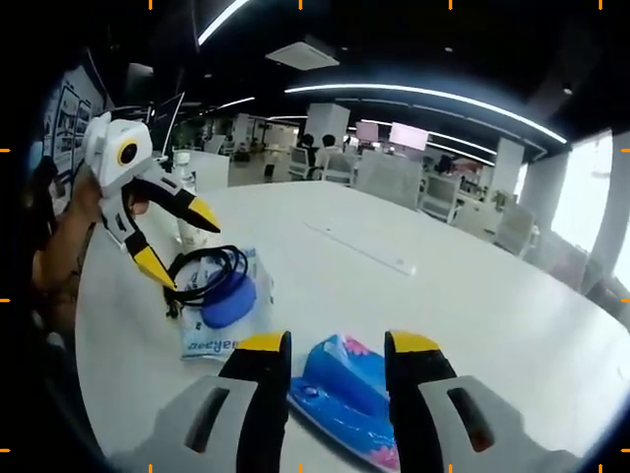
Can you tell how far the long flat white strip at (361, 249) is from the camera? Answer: The long flat white strip at (361, 249) lies at roughly 47.7 centimeters from the camera.
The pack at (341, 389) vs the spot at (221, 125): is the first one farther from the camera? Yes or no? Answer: no
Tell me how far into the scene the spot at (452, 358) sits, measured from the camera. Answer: Along the camera's viewing axis, the spot at (452, 358) is 22.0 centimeters out.
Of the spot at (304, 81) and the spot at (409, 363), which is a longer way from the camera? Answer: In this photo, of the spot at (304, 81) and the spot at (409, 363), the more distant one is the spot at (304, 81).
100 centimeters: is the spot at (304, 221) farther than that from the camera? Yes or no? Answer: no
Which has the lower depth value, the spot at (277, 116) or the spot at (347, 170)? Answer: In the depth comparison of the spot at (277, 116) and the spot at (347, 170), the closer one is the spot at (347, 170).
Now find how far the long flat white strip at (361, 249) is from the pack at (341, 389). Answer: Straight-line distance, the pack at (341, 389) to the long flat white strip at (361, 249): 35.9 centimeters.
